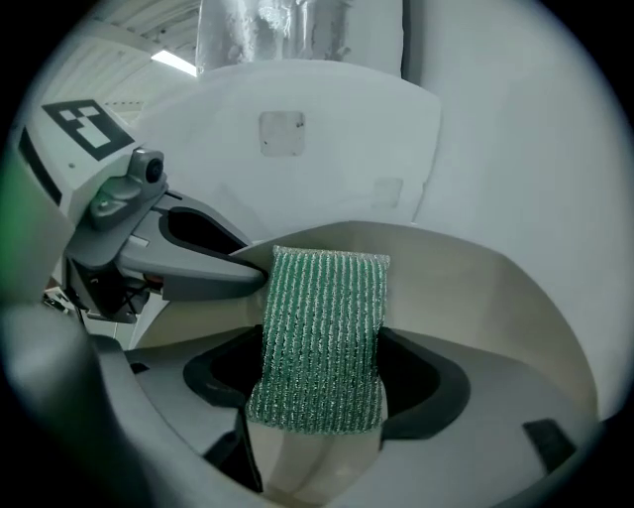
**what depth is the spot at column 228, row 224 at
Report lengths in inches.**
5.0 inches

**The spot at column 359, row 147 and the spot at column 357, row 310: which of them is farther from the lens?**
The spot at column 359, row 147

**which is deeper the spot at column 276, row 216 or the spot at column 416, row 234**
The spot at column 276, row 216

**How far is the spot at column 242, row 190 from me, looking through this camera? Report lengths in inches.**
7.6 inches

